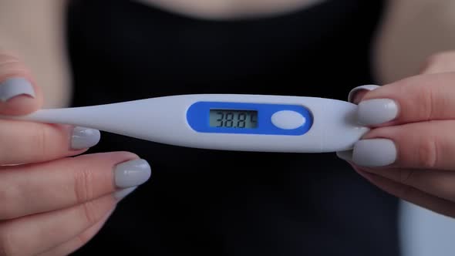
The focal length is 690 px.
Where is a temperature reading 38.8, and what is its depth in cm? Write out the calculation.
Location: (233, 119)
Endpoints: (210, 118), (257, 119)
Apparent size = √((257 - 210)² + (119 - 118)²) = 47 px
Actual size ≈ 1.5 cm
Depth = focal length · actual size / apparent size = 690 · 1.5 / 47 = 22.0 cm
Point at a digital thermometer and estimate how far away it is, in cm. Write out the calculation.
Location: (224, 122)
Endpoints: (24, 116), (366, 128)
Apparent size = √((366 - 24)² + (128 - 116)²) = 342 px
Actual size ≈ 10.9 cm
Depth = focal length · actual size / apparent size = 690 · 10.9 / 342 = 22.0 cm
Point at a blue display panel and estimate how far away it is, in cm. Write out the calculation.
Location: (242, 119)
Endpoints: (187, 116), (311, 120)
Apparent size = √((311 - 187)² + (120 - 116)²) = 124 px
Actual size ≈ 4.0 cm
Depth = focal length · actual size / apparent size = 690 · 4.0 / 124 = 22.3 cm
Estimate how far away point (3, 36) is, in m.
0.28
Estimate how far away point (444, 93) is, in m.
0.21
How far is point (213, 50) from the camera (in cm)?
29.4
